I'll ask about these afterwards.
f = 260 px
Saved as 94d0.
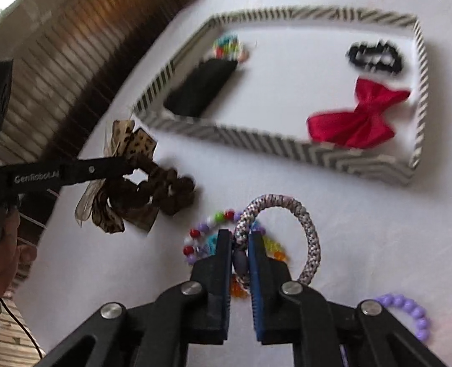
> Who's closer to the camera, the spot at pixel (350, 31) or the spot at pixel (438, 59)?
The spot at pixel (438, 59).
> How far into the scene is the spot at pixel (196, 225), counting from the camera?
23.8 centimeters.
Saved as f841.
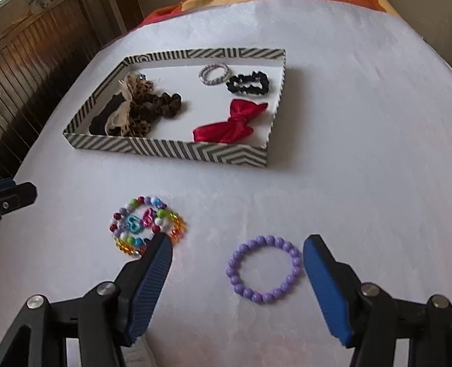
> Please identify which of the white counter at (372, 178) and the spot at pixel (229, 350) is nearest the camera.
The spot at pixel (229, 350).
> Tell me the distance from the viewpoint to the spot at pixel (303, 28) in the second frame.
42.2 centimeters.
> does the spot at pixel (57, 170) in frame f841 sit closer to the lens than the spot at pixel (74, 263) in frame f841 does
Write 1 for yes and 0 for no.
0
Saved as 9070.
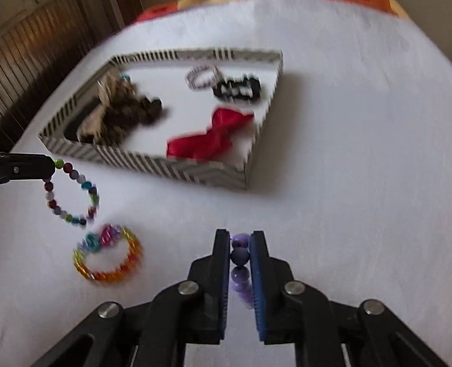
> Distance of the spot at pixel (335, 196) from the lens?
23.3 centimeters.
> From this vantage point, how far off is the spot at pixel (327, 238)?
21.1 centimeters.
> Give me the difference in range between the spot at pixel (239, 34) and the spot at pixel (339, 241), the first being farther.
19.5 centimeters.
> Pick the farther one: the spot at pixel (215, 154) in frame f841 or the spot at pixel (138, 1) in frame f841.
The spot at pixel (138, 1) in frame f841.
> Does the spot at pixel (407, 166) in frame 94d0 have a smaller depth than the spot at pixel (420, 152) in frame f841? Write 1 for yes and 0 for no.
1
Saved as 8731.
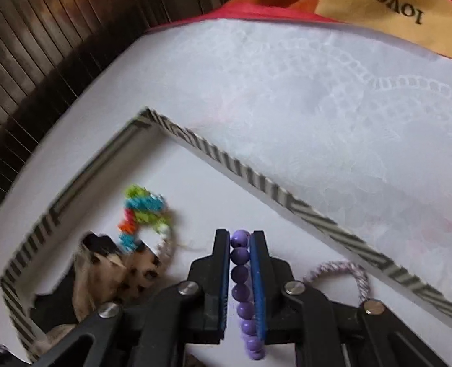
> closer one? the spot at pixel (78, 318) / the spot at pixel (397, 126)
The spot at pixel (78, 318).
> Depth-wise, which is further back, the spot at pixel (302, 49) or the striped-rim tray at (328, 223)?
The spot at pixel (302, 49).
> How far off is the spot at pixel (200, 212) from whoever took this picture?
19.0 centimeters.
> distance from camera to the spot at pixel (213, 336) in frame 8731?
6.6 centimeters.
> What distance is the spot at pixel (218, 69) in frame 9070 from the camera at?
38.0 centimeters.
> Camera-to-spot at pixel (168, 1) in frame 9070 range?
72.1 centimeters.
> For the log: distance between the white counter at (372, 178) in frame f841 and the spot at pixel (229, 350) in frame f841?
23.8 centimeters.
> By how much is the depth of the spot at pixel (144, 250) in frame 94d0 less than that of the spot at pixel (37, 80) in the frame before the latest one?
23.7 centimeters.
